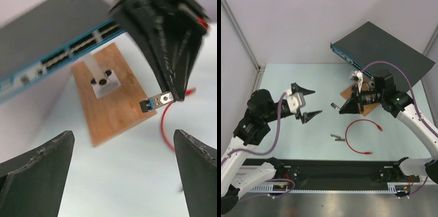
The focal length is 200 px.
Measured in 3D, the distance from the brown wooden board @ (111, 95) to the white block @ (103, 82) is 57 millimeters.
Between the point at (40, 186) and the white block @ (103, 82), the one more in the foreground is the point at (40, 186).
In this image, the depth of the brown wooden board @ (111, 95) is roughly 711 millimeters.
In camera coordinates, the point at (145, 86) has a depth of 682 millimeters.
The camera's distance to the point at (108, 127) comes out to 638 millimeters.
